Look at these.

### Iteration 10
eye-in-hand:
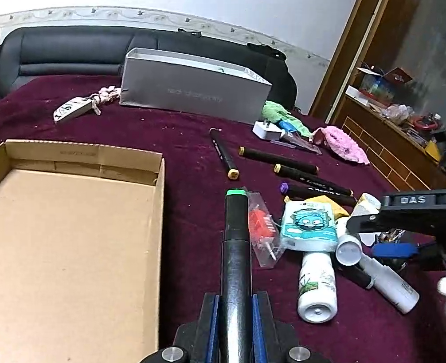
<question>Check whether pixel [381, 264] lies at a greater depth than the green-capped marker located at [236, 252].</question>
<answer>Yep</answer>
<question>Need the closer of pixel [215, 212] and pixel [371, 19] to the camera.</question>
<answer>Pixel [215, 212]</answer>

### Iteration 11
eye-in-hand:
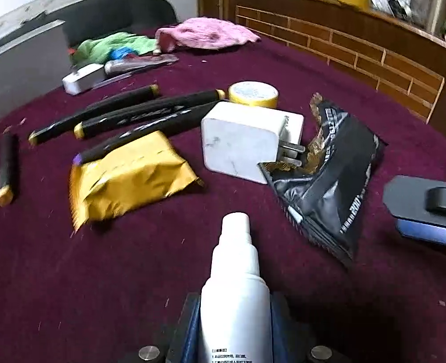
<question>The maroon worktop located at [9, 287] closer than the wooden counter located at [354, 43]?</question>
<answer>Yep</answer>
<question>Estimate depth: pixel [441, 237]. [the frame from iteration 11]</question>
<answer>12.4 centimeters</answer>

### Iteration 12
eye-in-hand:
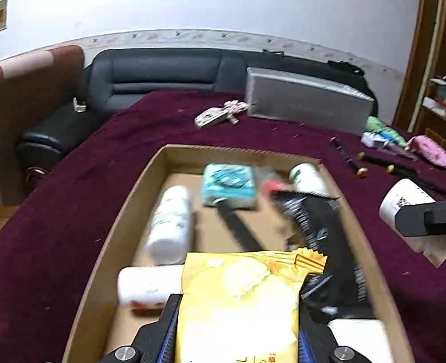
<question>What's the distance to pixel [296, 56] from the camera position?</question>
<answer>165.5 centimeters</answer>
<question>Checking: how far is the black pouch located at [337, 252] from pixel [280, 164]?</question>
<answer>16.8 centimeters</answer>

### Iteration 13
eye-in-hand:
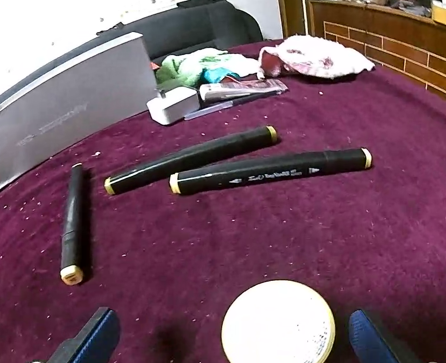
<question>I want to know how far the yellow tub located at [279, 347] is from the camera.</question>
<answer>7.6 centimeters</answer>
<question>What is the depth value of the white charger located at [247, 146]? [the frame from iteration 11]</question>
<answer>16.6 centimeters</answer>
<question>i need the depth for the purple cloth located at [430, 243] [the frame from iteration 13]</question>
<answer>12.5 centimeters</answer>
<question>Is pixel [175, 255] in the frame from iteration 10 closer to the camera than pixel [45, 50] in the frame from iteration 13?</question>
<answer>Yep</answer>
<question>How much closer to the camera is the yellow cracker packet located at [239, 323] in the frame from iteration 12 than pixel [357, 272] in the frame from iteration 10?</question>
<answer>17.2 centimeters</answer>
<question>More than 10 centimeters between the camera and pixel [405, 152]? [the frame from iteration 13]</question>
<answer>Yep</answer>
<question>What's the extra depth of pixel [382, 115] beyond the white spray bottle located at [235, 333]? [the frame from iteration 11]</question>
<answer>18.3 centimeters</answer>
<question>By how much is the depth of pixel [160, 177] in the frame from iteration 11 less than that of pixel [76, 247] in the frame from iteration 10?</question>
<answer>3.8 centimeters</answer>
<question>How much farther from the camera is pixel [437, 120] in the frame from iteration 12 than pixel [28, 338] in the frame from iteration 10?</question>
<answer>101.4 centimeters</answer>
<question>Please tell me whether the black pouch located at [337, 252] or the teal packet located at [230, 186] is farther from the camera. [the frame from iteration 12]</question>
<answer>The teal packet</answer>
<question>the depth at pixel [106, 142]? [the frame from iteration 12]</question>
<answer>40.5 centimeters</answer>
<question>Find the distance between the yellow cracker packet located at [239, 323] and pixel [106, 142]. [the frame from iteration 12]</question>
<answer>39.0 centimeters</answer>
